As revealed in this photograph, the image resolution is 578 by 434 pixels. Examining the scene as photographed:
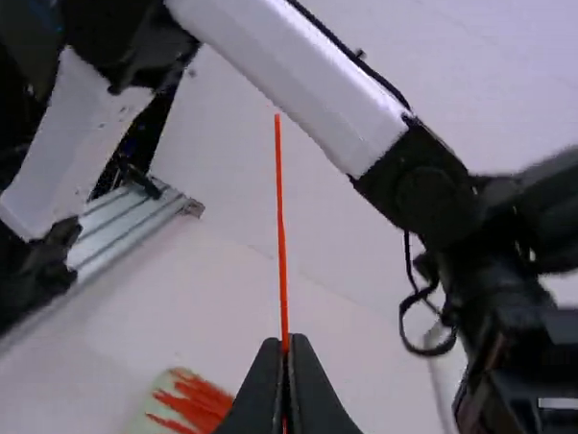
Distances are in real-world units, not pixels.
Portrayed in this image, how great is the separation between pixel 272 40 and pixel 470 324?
209 mm

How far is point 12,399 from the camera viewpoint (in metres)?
0.409

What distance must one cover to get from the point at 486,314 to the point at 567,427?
0.196 feet

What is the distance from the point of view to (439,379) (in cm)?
80.3

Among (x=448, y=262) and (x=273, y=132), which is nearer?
(x=448, y=262)

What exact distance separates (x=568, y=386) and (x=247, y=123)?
2.350 ft

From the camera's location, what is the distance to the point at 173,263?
72.2 centimetres

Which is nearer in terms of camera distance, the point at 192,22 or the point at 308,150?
the point at 192,22

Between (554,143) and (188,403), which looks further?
(554,143)

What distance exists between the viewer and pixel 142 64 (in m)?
0.281

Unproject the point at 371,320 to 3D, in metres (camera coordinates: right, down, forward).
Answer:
(0.192, 0.241, 0.880)

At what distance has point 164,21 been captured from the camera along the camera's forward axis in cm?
26.0

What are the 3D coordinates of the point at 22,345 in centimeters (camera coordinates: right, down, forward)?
(-33.4, 16.1, 46.1)

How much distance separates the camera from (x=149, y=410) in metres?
0.468

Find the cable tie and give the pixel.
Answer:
(279, 224)

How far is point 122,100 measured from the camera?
301 millimetres

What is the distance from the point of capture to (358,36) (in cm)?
70.2

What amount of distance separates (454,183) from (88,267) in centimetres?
54.4
